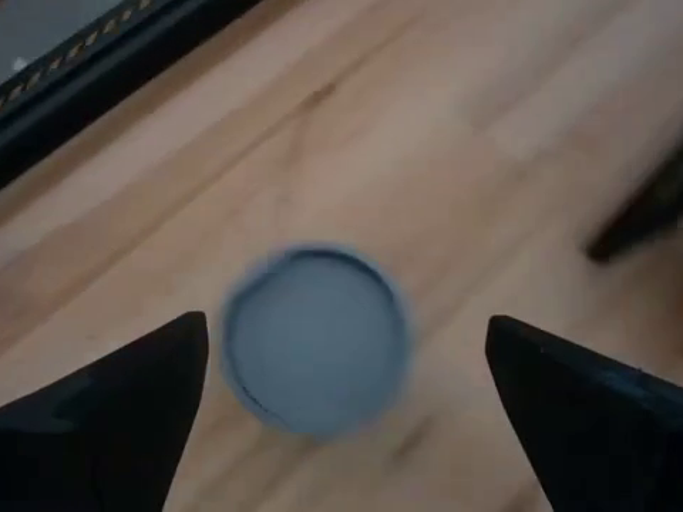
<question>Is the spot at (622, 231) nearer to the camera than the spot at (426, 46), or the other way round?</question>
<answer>The spot at (622, 231).</answer>
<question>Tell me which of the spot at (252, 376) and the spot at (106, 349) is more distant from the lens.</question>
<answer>The spot at (106, 349).</answer>
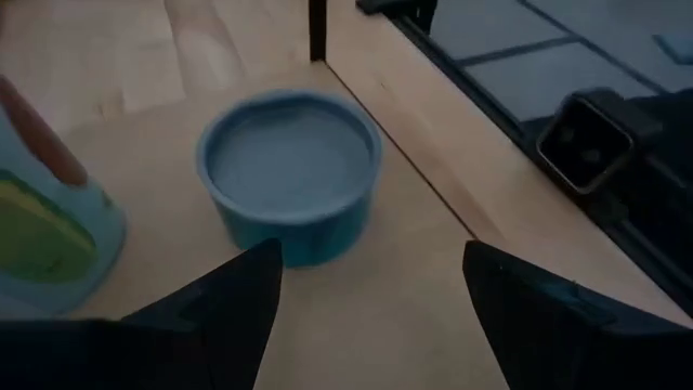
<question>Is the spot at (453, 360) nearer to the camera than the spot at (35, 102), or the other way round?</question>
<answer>The spot at (453, 360).</answer>
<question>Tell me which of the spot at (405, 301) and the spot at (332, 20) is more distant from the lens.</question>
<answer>The spot at (332, 20).</answer>
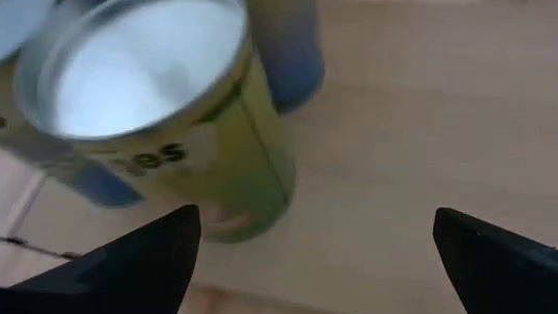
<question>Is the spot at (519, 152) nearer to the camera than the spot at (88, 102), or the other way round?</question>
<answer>The spot at (88, 102).</answer>
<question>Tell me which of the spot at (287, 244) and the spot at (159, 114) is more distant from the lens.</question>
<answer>The spot at (287, 244).</answer>
